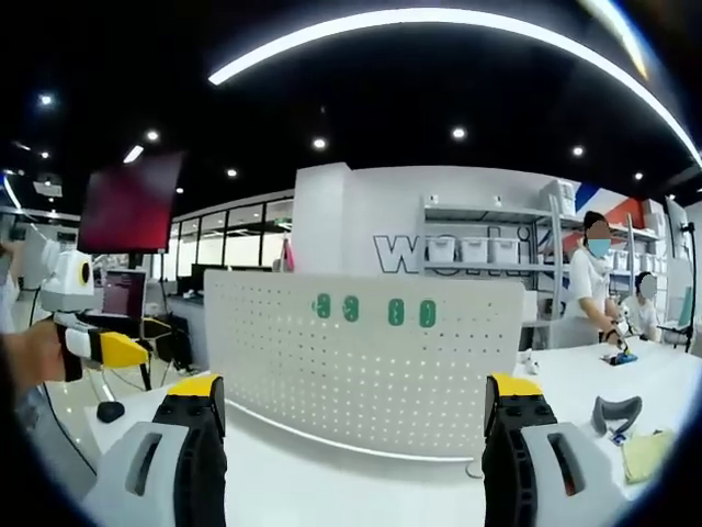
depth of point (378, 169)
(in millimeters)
2887 millimeters
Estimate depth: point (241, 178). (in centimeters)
390.1 centimeters
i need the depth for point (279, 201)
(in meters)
3.899 meters
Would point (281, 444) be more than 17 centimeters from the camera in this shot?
yes
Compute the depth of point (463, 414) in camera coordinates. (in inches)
12.9 inches
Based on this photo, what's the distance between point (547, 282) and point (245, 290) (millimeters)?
3086 millimeters
